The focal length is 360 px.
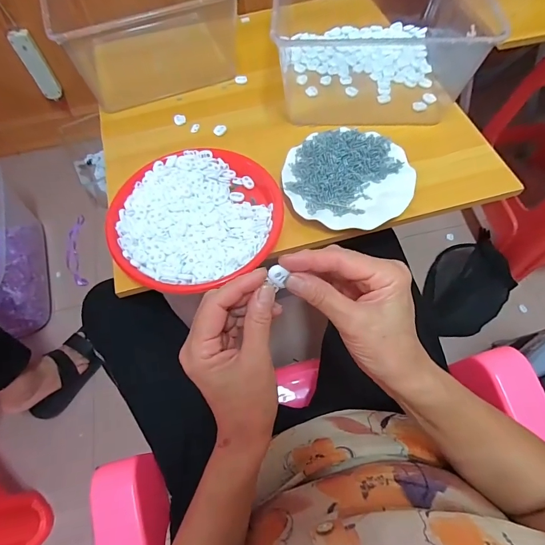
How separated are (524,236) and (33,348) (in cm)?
124.9

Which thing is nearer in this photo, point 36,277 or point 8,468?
point 8,468

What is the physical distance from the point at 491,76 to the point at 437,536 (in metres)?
1.258

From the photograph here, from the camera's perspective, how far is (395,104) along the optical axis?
0.612 meters

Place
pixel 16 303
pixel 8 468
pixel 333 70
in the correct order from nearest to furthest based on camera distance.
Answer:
pixel 333 70 → pixel 8 468 → pixel 16 303

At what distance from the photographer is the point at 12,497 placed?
0.696 metres

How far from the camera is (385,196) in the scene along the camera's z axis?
1.685ft

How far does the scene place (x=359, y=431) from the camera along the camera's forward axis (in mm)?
394

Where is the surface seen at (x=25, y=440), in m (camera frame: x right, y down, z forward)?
(-0.555, 0.376, 0.781)

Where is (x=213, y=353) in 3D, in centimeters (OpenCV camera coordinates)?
(-4.2, 5.7, 25.2)

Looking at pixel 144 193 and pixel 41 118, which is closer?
pixel 144 193

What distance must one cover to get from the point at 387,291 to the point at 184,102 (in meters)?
0.527

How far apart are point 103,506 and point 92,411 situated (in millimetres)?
564

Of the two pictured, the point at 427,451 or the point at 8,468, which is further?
the point at 8,468

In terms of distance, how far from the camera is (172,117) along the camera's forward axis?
60.6 centimetres

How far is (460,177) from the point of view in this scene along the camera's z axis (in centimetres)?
56.5

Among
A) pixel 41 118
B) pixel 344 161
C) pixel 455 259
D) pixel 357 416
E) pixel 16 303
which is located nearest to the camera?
pixel 357 416

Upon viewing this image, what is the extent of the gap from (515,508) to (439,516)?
4.52 inches

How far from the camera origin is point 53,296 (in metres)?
0.976

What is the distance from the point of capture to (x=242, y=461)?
0.254 meters

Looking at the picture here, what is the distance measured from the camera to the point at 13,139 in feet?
3.696

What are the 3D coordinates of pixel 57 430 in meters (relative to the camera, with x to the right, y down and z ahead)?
(-0.499, 0.366, 0.809)

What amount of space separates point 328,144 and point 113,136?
348 millimetres
